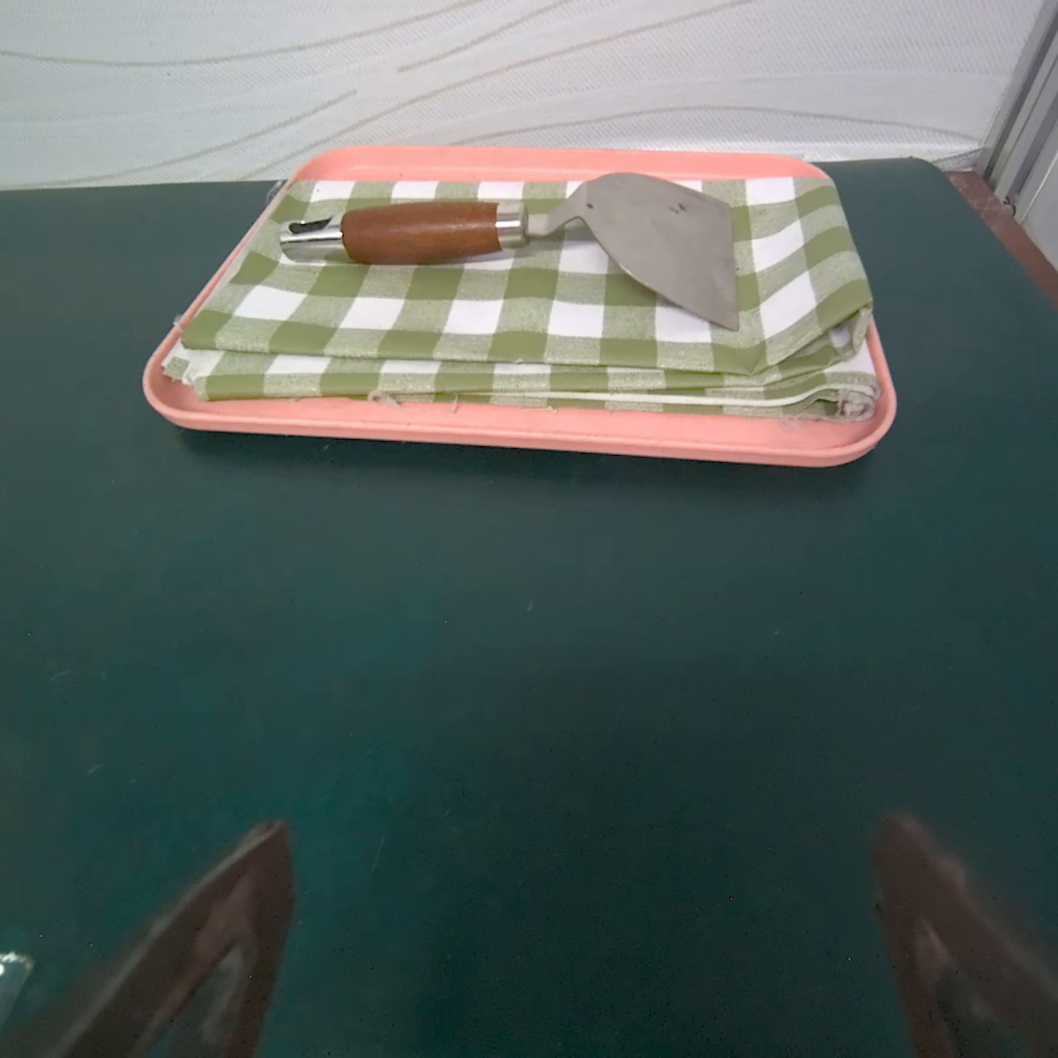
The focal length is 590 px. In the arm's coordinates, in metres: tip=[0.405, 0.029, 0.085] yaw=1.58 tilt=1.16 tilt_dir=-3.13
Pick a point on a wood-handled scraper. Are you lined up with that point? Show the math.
Wood-handled scraper: pixel (535, 230)
Where the gripper would land if it went straight down: (585, 926)
Offset right in the image ≈ -0.025 m
Offset up in the image ≈ 0.270 m
Image right, in the arm's axes = (cos(yaw), sin(yaw)) = (cos(1.58), sin(1.58)) = (-0.009, 1.000)
Image up, in the arm's axes = (-sin(yaw), cos(yaw)) = (-1.000, -0.009)
Move = offset right × image right + offset up × image up = -0.025 × (-0.009, 1.000) + 0.270 × (-1.000, -0.009) = (-0.270, -0.027) m
Goal = tip + move = (0.405, 0.029) + (-0.270, -0.027) = (0.135, 0.002) m
Length of the move = √((-0.270)² + (-0.027)²) = 0.271 m
Lined up (within 0.02 m)? 0.271 ≥ 0.02, so no
